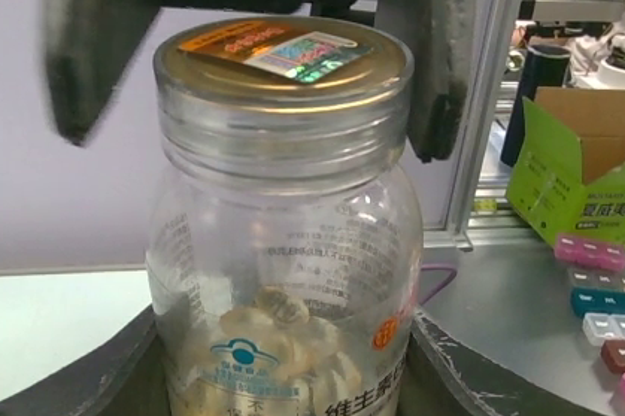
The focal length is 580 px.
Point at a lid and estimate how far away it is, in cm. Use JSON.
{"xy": [291, 102], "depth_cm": 8.2}
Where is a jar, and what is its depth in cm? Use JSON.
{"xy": [284, 254], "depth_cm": 9.4}
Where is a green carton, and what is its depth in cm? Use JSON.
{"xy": [566, 191], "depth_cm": 78.5}
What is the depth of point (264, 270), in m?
0.095
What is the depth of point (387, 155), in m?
0.096
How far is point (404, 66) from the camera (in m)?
0.092
